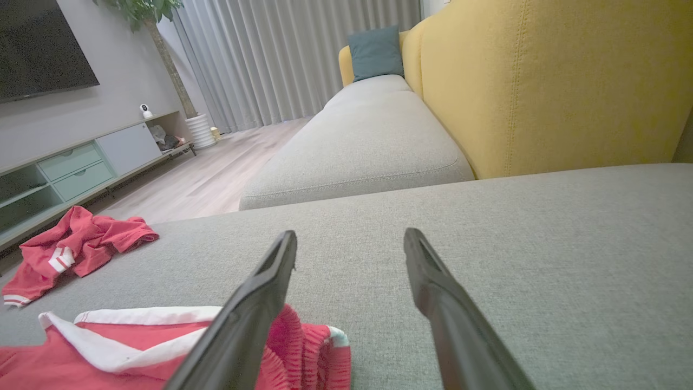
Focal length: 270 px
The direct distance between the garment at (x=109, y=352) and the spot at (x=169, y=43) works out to 416 centimetres.
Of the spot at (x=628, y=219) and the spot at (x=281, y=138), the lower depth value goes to the spot at (x=628, y=219).
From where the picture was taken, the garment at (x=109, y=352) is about 20 centimetres away.
